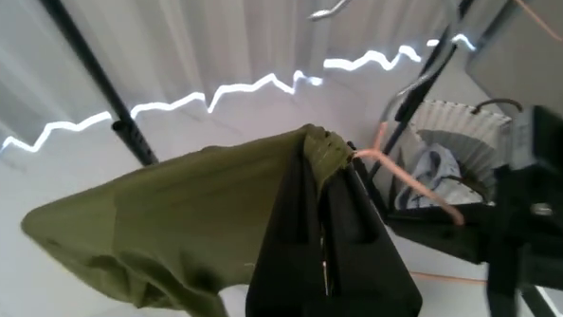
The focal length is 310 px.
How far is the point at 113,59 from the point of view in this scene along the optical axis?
49.31 inches

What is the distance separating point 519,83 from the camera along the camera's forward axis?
1.469 metres

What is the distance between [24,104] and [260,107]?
0.988 m

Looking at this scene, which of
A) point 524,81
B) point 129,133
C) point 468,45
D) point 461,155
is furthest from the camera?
point 468,45

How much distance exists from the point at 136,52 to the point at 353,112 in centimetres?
101.1

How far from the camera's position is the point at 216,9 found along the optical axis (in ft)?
3.936

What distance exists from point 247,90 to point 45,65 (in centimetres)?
83.4

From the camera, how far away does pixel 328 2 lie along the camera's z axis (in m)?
1.282

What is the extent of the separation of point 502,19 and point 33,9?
198.6cm

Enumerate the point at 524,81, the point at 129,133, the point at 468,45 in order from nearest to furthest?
1. the point at 129,133
2. the point at 524,81
3. the point at 468,45

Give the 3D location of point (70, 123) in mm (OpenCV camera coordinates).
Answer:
(-966, -158, 1412)

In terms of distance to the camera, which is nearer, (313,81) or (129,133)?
(129,133)

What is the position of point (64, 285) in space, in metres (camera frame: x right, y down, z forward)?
(-0.780, 0.457, 1.112)

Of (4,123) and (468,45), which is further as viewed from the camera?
(468,45)

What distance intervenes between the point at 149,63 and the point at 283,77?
24.82 inches

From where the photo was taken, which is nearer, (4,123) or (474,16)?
(4,123)

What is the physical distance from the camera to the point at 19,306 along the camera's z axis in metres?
1.078

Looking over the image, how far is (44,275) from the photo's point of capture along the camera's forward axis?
3.682 ft

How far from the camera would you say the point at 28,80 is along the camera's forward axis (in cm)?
117.6

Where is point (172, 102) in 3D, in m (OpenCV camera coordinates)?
(-0.534, -0.273, 1.522)

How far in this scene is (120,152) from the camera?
1.375 meters

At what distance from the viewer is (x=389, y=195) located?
48.47 inches

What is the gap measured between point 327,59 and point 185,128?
2.663 feet
